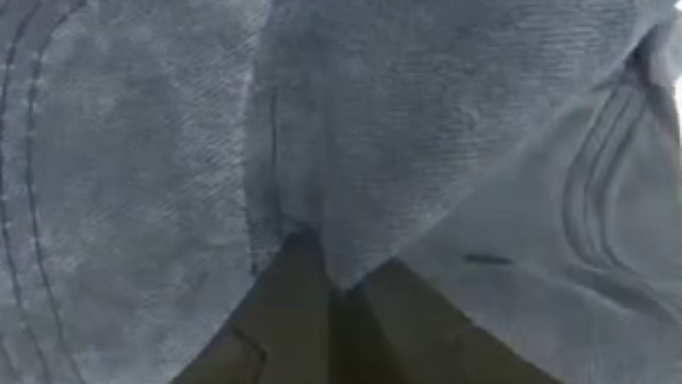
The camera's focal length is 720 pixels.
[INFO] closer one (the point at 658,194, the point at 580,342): The point at 580,342
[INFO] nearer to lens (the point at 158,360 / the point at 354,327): The point at 354,327
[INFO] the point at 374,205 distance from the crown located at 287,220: 0.5 inches
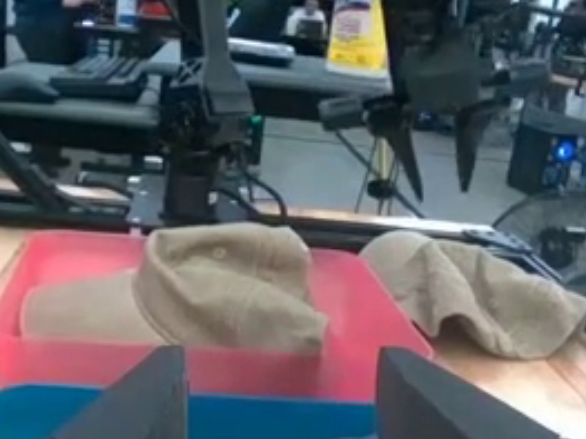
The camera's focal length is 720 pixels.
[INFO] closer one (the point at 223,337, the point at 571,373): The point at 223,337
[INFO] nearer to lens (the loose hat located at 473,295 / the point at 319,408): The point at 319,408
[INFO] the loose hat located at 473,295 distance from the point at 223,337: 10.6 inches
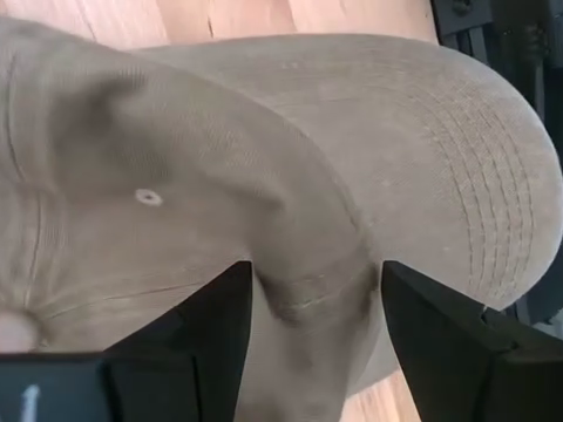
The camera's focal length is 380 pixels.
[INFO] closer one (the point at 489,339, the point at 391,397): The point at 489,339
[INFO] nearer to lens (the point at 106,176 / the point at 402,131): The point at 106,176
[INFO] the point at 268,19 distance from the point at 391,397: 7.7 inches
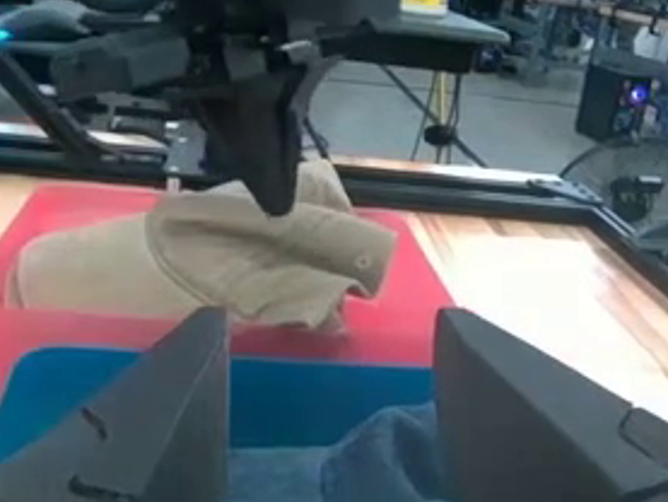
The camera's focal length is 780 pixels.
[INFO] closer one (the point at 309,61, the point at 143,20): The point at 143,20
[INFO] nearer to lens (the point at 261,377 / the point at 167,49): The point at 167,49
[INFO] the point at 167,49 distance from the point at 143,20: 1.0 inches
